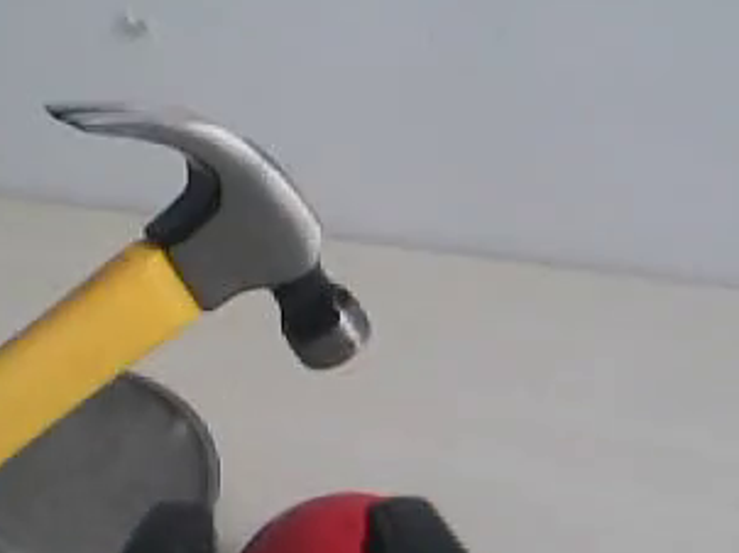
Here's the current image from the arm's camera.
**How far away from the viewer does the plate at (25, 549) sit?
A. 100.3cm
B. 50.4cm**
B. 50.4cm

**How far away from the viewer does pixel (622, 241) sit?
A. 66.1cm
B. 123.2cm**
A. 66.1cm

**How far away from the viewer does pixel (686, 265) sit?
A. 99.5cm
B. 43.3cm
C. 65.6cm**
C. 65.6cm

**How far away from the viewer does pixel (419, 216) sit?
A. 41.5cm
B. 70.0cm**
B. 70.0cm

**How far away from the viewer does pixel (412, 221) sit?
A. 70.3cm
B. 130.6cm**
A. 70.3cm

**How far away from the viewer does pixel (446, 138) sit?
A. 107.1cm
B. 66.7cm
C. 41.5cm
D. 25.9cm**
B. 66.7cm

